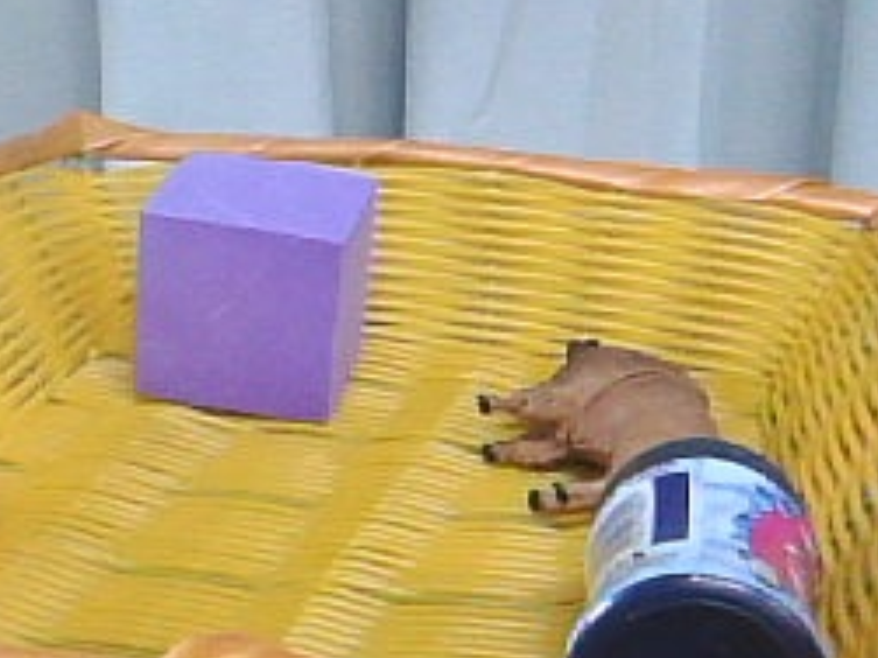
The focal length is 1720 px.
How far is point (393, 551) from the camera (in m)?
0.430
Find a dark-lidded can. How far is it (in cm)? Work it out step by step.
Location: (701, 617)
Opposite edges: (591, 562), (818, 604)
Size in pixels = √((818 - 591)² + (604 - 562)²) = 231 px
Real size ≈ 4.4 cm
Distance = focal length · real size / size in pixels = 1720 · 4.4 / 231 = 32.8 cm
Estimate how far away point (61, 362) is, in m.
0.525
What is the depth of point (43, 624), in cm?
38.5
